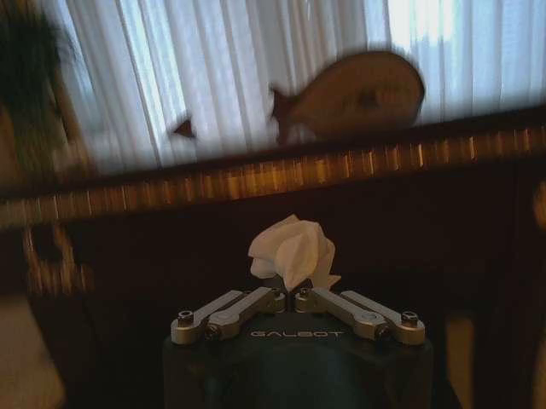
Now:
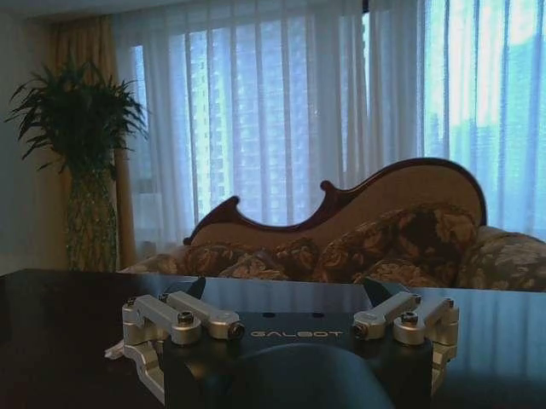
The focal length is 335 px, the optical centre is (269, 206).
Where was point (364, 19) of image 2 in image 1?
out of view
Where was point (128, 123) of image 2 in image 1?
[58, 51]
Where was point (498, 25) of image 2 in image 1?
out of view
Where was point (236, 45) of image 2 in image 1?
out of view
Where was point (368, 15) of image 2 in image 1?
out of view
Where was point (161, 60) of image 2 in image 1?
out of view
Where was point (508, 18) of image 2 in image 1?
out of view
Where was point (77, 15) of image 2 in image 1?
out of view
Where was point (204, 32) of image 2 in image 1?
out of view
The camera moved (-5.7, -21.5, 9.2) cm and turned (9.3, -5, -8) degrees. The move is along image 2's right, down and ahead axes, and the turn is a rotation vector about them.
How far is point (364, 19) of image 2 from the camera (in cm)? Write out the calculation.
Same point in image 1: out of view, so can't triangulate
Depth ≈ 234.2 cm
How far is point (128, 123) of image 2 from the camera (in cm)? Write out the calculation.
Same point in image 1: (58, 51)
Lens distortion: small
With the camera's turn undone = (58, 51) rotated by (-9.3, 5, 8) degrees = (125, 96)
Disparity in y = 96 - 123 = -27 px
Pixels from centre = 96 - 206 = -110 px
Depth = (focal length * move down - pixels from centre * move ahead) / disparity = (335 * (-21.5) - (-110) * 9.2) / (-27) = (-7202.5 - (-1012)) / (-27) = -6190.5 / (-27) = 229.3 cm
